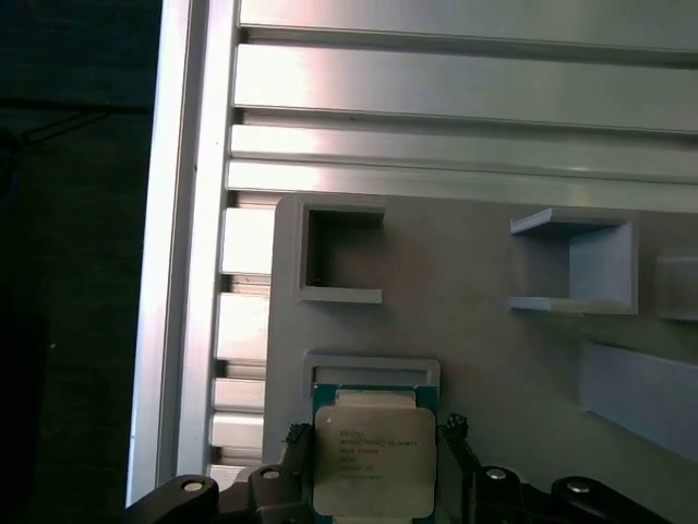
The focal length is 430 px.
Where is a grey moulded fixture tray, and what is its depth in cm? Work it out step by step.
Position in the image: (578, 253)
Edges: (517, 259), (637, 262)
Size in the image = √((637 - 517)² + (262 - 259)²) = 120 px
True size ≈ 4.9 cm
Depth = focal length × true size / size in the image = 430 × 4.9 / 120 = 17.6 cm
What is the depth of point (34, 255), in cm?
104.2
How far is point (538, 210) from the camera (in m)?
0.20
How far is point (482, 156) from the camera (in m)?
0.20
